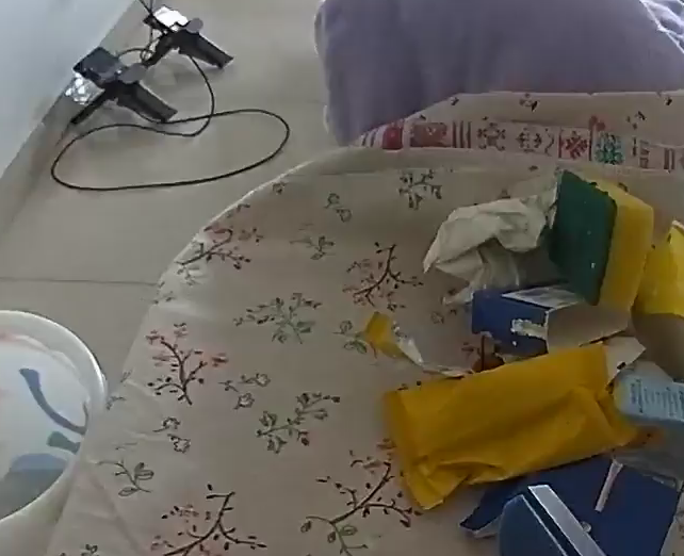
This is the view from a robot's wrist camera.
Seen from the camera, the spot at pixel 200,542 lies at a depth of 11.7 inches.
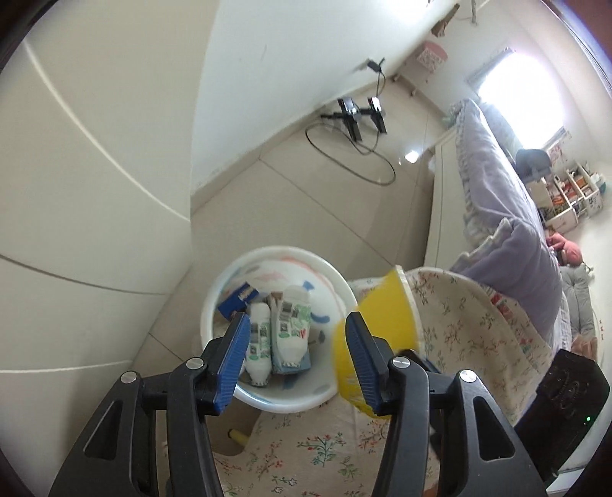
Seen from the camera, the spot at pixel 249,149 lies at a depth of 23.4 inches.
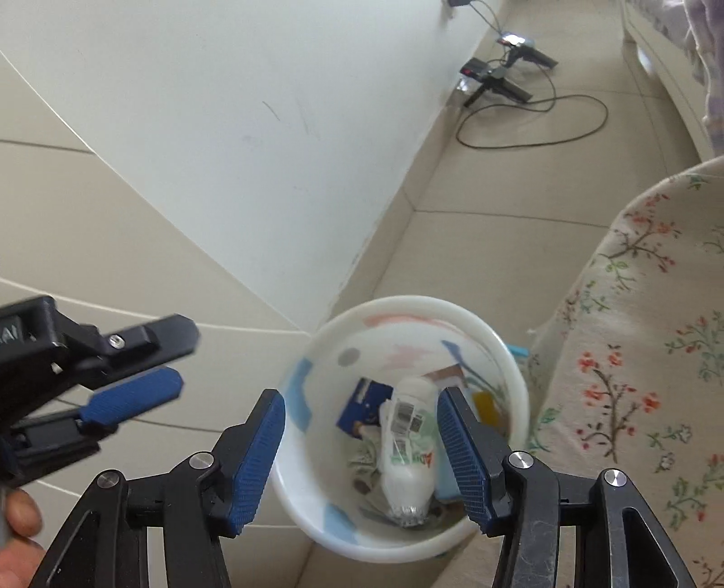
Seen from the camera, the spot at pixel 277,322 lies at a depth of 14.0 inches.
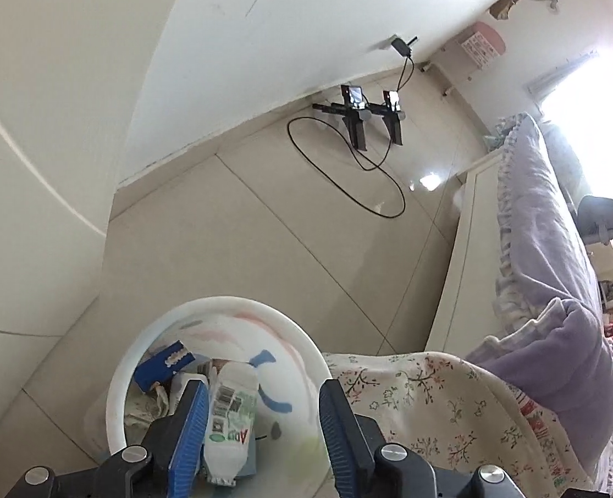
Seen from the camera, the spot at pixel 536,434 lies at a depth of 11.7 inches.
